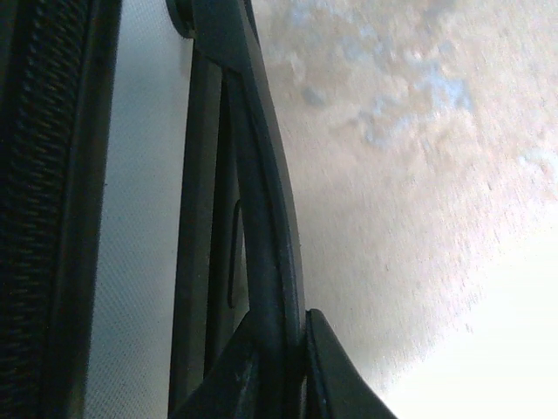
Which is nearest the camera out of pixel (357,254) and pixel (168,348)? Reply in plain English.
Should be pixel (168,348).
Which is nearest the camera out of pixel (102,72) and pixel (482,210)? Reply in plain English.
Should be pixel (102,72).
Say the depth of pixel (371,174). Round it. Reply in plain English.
It's roughly 14 centimetres from the lens.
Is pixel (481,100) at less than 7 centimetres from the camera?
no
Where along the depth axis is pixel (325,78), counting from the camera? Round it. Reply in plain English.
The camera is 15 centimetres from pixel (325,78).
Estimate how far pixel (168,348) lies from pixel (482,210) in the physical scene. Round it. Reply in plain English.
roughly 12 centimetres
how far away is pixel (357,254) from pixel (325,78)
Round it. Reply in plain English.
Around 8 centimetres, point to point.
